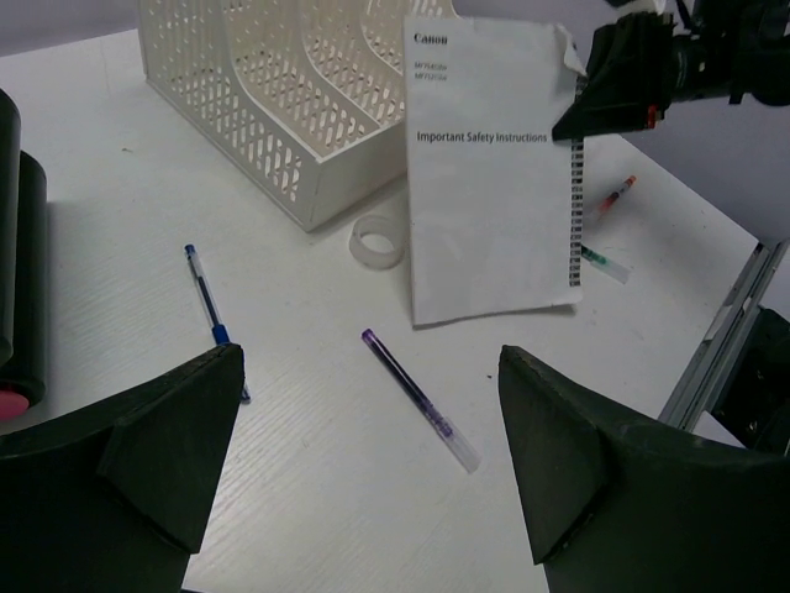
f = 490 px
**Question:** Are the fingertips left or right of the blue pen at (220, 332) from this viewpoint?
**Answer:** Right.

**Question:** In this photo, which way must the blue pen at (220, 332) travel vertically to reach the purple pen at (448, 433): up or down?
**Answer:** Down.

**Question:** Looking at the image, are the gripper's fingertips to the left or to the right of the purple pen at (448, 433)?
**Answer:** Left.

